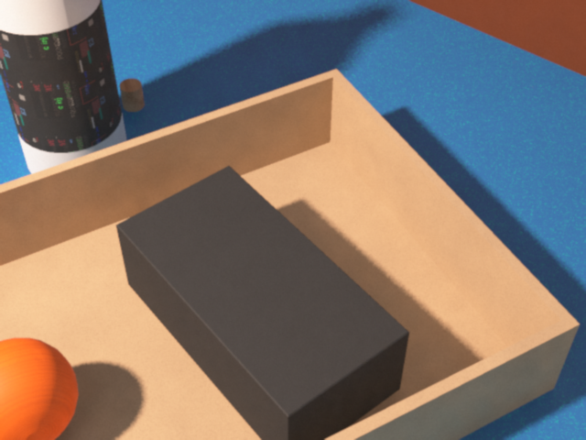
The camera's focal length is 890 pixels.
Estimate the distance between the camera and the cylinder @ column 132, row 94. Measure in inches.
approximately 31.6 in

How far from the camera would you say the surface at column 404, row 335 is in inches?
approximately 22.1 in

How far back from the lens is the surface at column 152, row 63 in inches?
approximately 34.1 in

So is the box @ column 263, row 310 further from the camera than 10 in, would you say?
yes

Is the surface at column 354, row 324 nearer the camera than the surface at column 44, row 179, or is it the reverse?
the surface at column 354, row 324

Is the surface at column 262, row 178 or the surface at column 381, row 355 the nearer one?
the surface at column 381, row 355

